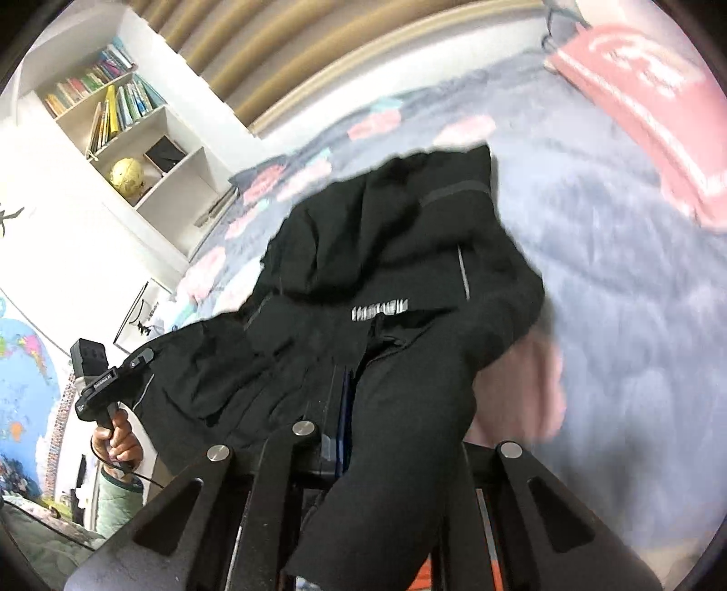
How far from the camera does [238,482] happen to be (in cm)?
6.0

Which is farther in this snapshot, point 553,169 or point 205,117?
point 205,117

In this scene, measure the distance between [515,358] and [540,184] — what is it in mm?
256

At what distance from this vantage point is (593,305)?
0.611 feet

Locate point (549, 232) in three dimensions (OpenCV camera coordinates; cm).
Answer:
(20.8, -8.0, 25.7)

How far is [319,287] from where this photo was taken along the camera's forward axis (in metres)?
0.349

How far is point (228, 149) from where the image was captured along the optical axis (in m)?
1.173

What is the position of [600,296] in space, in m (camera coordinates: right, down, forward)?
(0.212, -0.006, 0.185)

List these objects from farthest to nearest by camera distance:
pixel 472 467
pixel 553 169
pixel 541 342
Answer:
pixel 553 169 > pixel 541 342 > pixel 472 467

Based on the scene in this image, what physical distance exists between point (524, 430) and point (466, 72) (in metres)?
1.078

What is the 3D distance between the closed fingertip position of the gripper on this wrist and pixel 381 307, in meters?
0.185

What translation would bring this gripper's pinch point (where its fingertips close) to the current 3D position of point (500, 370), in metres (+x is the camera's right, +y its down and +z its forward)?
(0.112, 0.019, 0.080)

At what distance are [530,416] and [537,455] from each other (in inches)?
1.26

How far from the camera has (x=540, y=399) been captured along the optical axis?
0.576ft

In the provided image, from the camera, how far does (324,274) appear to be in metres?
0.346

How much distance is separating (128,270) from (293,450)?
1.431 meters

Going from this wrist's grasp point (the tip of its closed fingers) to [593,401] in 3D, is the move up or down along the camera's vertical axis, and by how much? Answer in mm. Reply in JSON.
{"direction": "down", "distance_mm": 37}

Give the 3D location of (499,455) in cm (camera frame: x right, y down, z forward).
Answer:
(3.8, 4.3, 6.4)

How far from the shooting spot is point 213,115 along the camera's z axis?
0.999 meters

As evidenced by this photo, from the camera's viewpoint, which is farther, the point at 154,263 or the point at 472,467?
the point at 154,263

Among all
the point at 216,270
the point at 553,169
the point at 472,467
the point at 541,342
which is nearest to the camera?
the point at 472,467

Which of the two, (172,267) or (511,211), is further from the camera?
(172,267)

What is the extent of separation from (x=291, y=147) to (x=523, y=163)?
112.1cm

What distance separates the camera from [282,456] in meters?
0.066

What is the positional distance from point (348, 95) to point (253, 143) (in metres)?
0.540

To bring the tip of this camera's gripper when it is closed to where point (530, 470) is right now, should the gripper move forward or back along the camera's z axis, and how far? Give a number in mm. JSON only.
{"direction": "back", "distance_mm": 73}

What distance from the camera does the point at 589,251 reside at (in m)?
0.215
